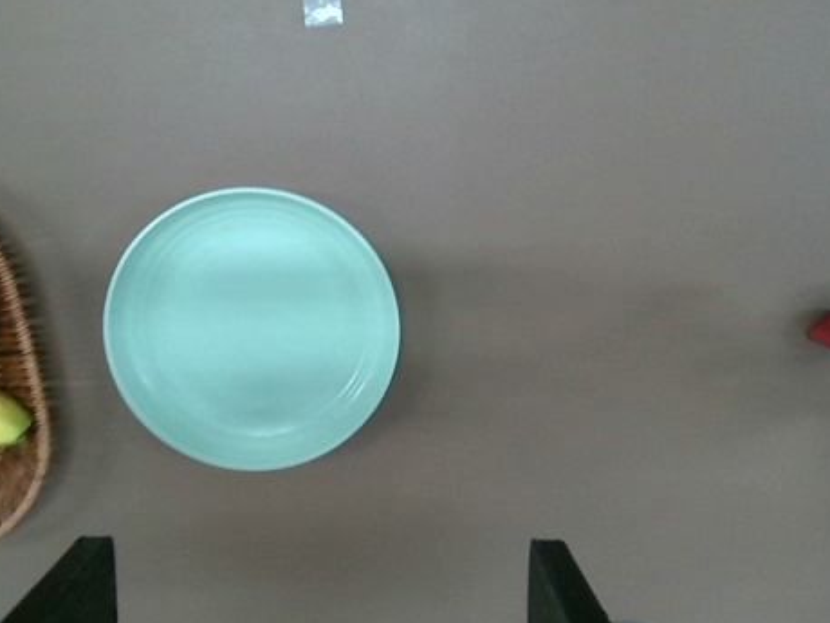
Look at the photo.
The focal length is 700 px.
Counting pixel columns from the left edge, does the plate at (251, 316) come after the middle column?
no
Scanning the photo from its left edge to its right, does the centre come before or after the plate at (251, 316)?
after
